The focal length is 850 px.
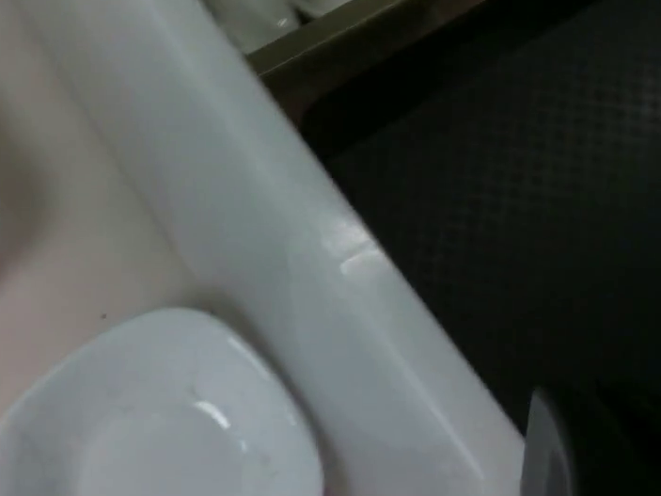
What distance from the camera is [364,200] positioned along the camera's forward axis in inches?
18.06

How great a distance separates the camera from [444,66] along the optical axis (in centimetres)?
50.2

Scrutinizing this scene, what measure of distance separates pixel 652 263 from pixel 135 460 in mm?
286

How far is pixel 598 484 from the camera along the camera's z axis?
0.094 meters

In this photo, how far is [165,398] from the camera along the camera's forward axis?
1.285 feet

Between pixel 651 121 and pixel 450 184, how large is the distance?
12.9 centimetres

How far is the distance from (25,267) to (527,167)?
0.905 ft

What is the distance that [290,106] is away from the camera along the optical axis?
0.455 metres

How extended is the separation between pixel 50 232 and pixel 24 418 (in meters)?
0.106

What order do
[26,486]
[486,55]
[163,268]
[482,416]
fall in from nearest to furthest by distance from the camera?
[482,416], [26,486], [163,268], [486,55]

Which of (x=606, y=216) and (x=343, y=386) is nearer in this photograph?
(x=343, y=386)

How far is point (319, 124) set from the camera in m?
0.474

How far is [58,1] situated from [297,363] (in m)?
0.210

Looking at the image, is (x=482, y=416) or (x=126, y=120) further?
(x=126, y=120)

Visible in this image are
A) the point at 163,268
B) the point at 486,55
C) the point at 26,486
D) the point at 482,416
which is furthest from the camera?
the point at 486,55

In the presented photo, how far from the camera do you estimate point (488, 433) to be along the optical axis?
0.278 m

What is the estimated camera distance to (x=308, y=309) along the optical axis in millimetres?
320

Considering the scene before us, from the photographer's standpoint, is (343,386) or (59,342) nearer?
(343,386)

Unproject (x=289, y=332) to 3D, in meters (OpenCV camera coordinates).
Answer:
(-0.017, 0.035, 0.350)

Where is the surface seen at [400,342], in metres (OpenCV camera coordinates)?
(0.023, 0.031, 0.287)

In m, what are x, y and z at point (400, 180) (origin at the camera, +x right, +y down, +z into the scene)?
(0.038, -0.037, 0.467)

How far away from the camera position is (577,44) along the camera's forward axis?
520 mm

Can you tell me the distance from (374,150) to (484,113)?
0.231 feet
